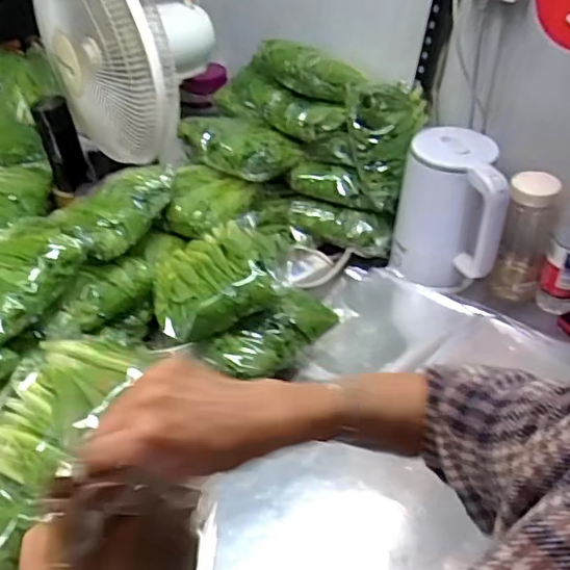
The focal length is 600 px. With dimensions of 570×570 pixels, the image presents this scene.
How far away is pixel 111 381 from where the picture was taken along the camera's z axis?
679 millimetres

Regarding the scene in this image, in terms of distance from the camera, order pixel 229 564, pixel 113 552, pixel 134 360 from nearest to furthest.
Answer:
pixel 113 552 → pixel 229 564 → pixel 134 360

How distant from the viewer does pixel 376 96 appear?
916 mm

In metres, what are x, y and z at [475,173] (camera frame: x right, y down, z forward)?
(0.263, -0.154, 0.823)

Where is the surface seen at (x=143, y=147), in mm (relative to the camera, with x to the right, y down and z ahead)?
(-239, -232, 1006)

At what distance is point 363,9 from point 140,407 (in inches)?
48.05

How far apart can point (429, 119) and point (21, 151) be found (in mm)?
767

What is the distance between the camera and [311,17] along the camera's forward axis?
1302 mm

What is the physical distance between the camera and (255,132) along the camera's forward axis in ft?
3.27

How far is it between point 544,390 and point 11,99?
3.982ft

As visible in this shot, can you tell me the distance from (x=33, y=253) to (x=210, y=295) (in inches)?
8.95

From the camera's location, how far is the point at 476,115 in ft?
2.94

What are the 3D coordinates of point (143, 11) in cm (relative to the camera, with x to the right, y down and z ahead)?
(-19.5, -37.5, 82.1)

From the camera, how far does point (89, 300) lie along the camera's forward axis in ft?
2.65

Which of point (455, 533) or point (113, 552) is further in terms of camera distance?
point (455, 533)

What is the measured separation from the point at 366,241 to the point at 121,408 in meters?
0.68

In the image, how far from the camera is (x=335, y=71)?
0.95m

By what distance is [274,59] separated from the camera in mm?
1029

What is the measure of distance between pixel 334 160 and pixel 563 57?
0.37 metres

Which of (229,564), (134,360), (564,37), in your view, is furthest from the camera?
(564,37)

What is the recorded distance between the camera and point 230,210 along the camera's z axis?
936mm

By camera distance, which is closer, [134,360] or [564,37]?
[134,360]

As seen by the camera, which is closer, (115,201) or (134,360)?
(134,360)
